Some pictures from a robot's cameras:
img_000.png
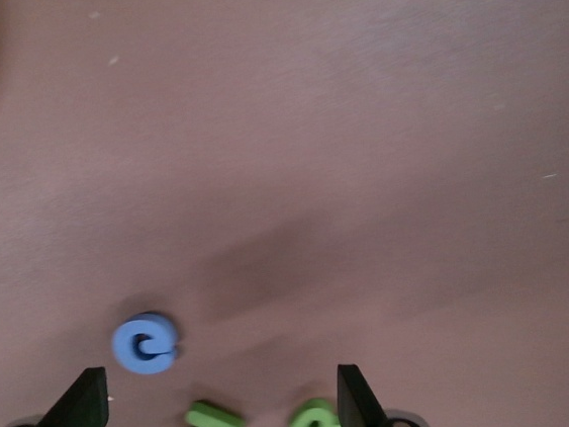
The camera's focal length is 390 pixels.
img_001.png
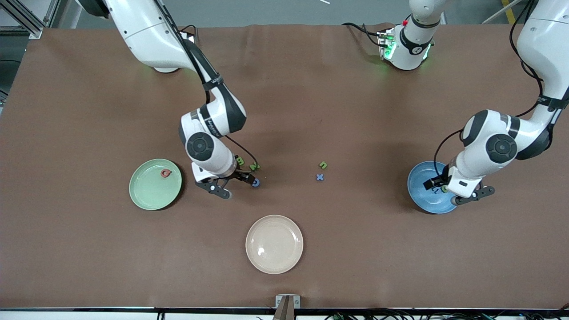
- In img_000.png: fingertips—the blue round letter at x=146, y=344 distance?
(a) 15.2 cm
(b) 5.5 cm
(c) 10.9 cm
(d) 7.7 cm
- b
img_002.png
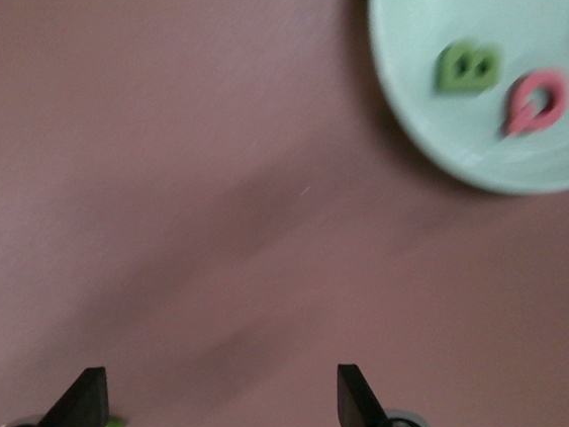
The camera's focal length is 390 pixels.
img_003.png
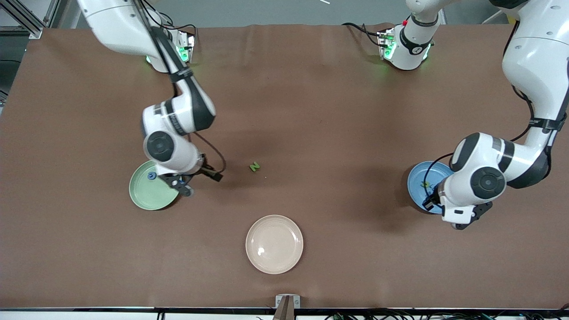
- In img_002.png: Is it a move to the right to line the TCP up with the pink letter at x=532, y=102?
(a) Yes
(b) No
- a
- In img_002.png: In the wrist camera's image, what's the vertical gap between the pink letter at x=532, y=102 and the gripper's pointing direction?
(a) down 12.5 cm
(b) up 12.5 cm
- b
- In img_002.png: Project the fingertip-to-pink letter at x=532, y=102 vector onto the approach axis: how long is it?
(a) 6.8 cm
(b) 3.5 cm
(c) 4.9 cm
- a
